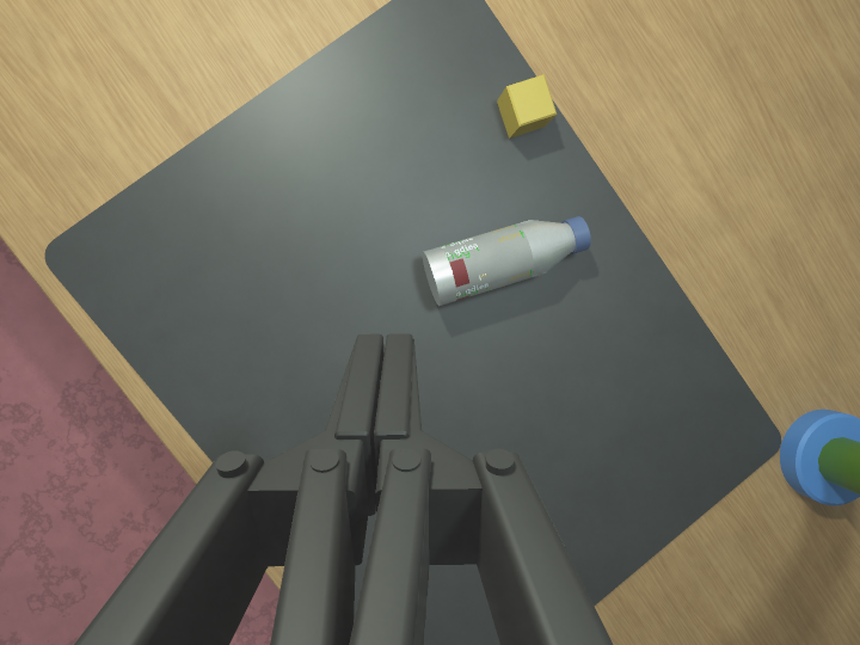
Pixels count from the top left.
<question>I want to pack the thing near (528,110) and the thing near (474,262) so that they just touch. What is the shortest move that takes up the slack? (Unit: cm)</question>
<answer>7.6</answer>
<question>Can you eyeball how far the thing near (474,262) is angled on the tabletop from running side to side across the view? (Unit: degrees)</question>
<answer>17</answer>
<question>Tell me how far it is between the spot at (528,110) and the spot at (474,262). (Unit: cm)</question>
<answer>13.6</answer>
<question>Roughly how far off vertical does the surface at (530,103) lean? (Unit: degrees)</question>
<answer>90</answer>
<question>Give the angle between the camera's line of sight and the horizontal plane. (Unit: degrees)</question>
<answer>83</answer>
